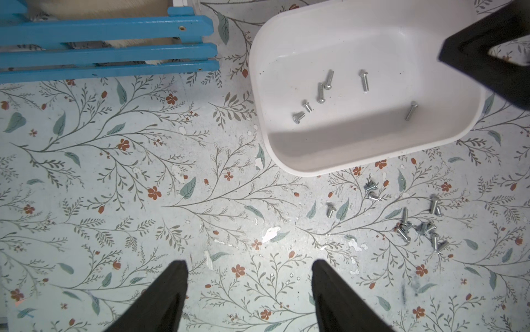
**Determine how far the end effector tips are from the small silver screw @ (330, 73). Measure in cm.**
About 25.1 cm from the small silver screw @ (330, 73).

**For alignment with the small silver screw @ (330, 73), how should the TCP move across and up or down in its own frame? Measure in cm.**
To center the small silver screw @ (330, 73) on the tool axis, the gripper moves 10.4 cm to the right and 7.8 cm up.

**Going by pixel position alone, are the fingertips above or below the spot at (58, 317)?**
In the photo, the fingertips are above the spot at (58, 317).

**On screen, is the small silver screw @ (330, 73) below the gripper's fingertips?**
No.

